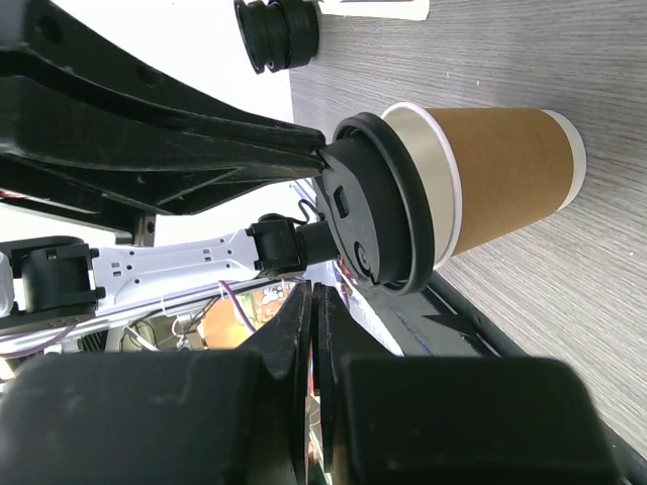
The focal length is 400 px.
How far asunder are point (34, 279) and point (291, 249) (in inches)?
11.77

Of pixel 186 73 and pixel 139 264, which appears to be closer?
pixel 139 264

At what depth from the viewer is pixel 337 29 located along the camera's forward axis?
0.47 meters

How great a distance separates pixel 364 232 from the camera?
17.4cm

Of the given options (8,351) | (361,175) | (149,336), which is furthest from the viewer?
(149,336)

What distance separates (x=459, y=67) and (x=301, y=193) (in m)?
0.54

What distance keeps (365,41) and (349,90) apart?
0.07m

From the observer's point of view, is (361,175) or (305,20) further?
(305,20)

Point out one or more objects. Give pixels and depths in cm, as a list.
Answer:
- cup [500,177]: 17.6 cm

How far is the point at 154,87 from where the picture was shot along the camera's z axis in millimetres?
150

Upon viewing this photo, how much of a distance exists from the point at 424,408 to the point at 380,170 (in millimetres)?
134

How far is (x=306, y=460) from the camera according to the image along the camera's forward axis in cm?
7.9

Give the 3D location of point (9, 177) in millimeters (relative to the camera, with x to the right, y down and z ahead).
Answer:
(-99, -20, 123)

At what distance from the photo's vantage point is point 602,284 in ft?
0.70

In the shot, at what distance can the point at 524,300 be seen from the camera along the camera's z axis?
10.74 inches

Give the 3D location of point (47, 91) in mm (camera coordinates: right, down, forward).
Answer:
(-86, -47, 121)

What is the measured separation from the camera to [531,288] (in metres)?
0.26

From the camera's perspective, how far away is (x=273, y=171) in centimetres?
18.2
